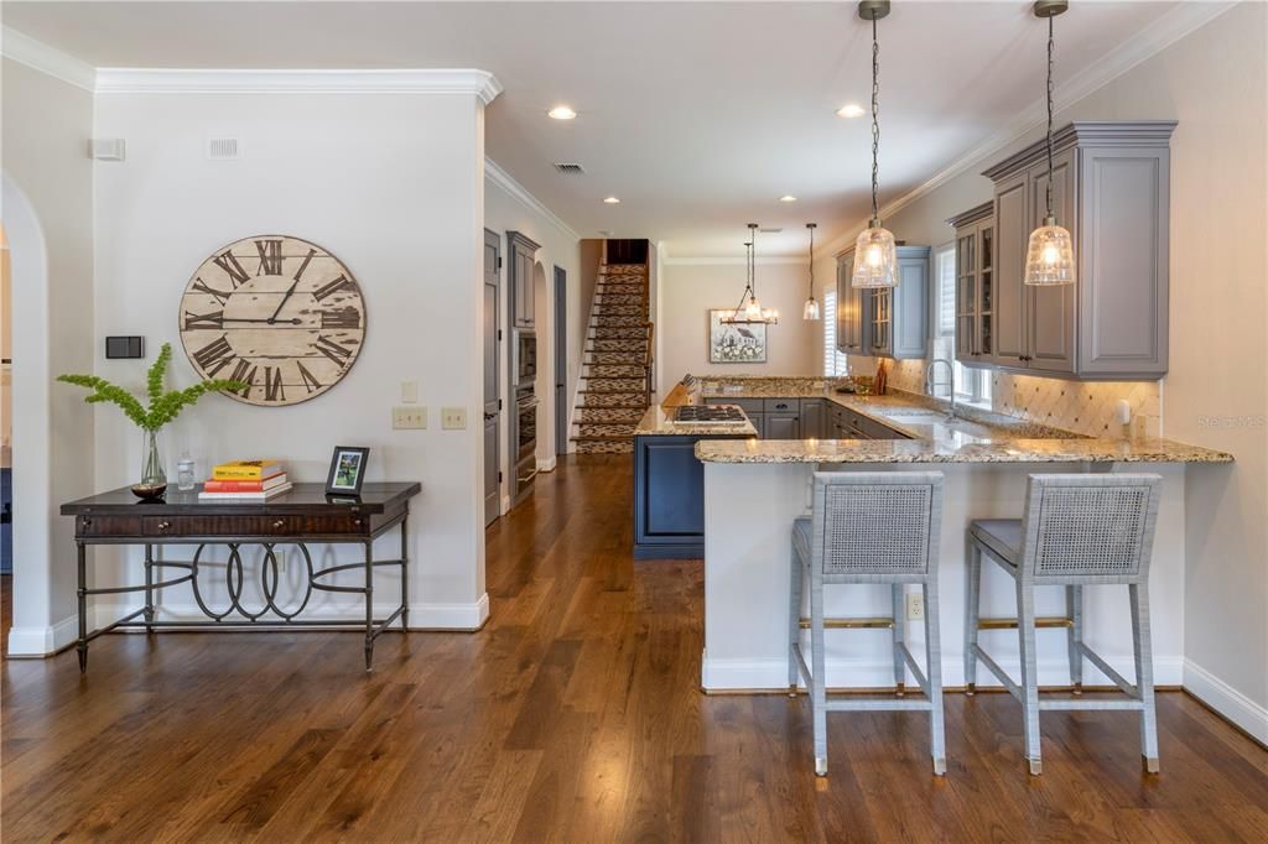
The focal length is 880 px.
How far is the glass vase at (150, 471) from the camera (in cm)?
391.1
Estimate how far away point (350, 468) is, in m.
3.98
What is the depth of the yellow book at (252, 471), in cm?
391.2
